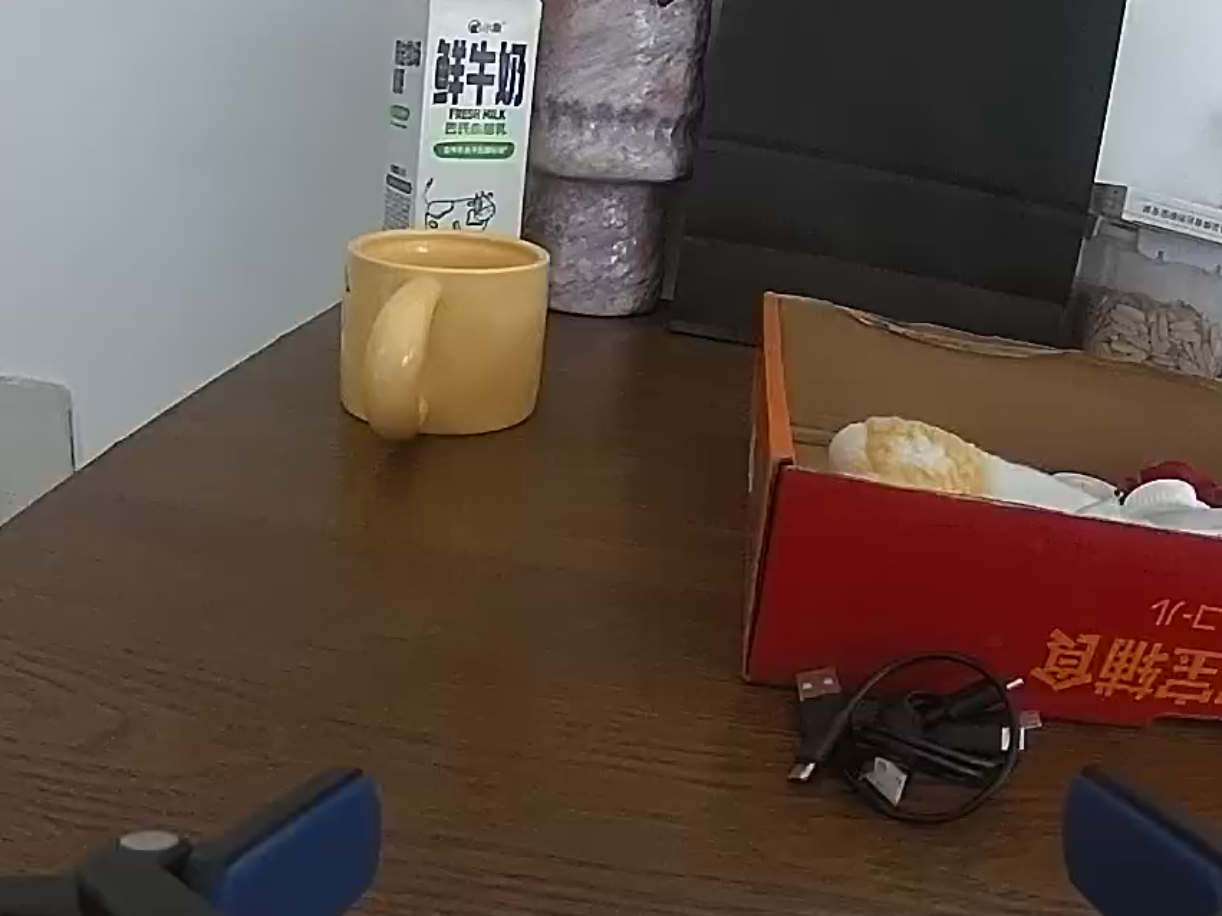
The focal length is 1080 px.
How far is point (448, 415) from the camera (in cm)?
46.4
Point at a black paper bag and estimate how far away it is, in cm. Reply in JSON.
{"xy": [909, 66], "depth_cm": 62.6}
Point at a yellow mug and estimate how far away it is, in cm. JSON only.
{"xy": [445, 313], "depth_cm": 44.1}
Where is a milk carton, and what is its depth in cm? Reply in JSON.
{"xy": [470, 9], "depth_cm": 56.8}
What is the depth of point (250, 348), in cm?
83.6
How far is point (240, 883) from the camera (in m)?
0.09
